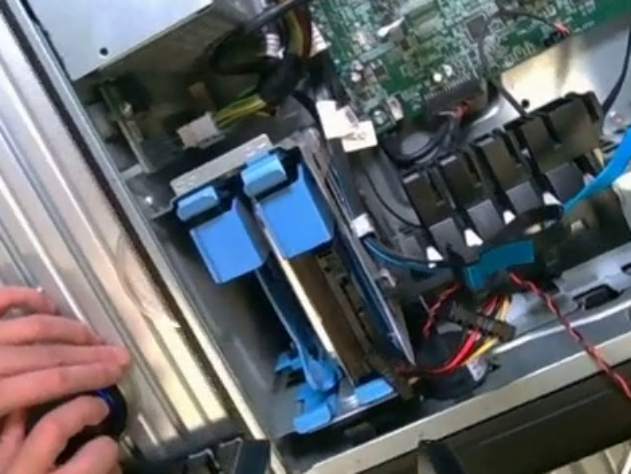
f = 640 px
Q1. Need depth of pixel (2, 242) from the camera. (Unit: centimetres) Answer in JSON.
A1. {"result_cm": 43.5}

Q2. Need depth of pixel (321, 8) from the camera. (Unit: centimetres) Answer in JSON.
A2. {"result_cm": 36.3}

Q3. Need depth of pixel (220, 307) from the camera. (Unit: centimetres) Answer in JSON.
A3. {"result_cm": 29.4}

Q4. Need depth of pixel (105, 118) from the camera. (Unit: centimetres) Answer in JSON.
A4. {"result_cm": 25.2}

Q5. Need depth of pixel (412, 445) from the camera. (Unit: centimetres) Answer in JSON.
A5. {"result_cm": 26.1}

